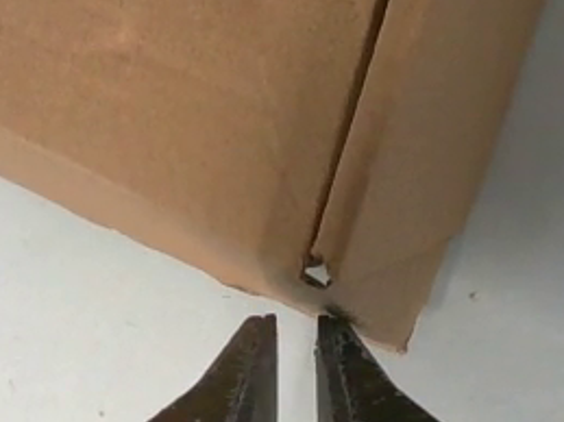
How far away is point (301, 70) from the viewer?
4.46 inches

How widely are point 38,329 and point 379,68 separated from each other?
0.479 feet

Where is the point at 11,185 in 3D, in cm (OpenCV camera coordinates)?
(-7.0, -0.6, 22.4)

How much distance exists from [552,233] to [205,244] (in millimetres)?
60

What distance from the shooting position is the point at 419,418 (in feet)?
0.318

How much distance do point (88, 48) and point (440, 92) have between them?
0.054 m

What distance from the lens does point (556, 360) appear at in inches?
5.76

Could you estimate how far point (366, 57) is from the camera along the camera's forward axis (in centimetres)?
11.0

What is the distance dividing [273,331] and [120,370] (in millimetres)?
80

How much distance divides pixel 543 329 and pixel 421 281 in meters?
0.023

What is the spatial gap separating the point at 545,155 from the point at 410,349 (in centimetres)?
4.5

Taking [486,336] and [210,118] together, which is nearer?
[210,118]

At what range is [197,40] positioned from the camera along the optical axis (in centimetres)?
12.1

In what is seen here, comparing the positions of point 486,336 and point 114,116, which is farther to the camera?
point 486,336

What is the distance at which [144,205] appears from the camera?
5.20 inches

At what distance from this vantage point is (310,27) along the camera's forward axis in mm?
112

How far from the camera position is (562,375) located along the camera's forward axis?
0.478ft

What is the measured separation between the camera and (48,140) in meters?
0.138

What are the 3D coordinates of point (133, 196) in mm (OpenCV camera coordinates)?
(-23, -2, 132)

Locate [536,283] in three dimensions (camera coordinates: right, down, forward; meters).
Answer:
(0.044, 0.013, 0.147)
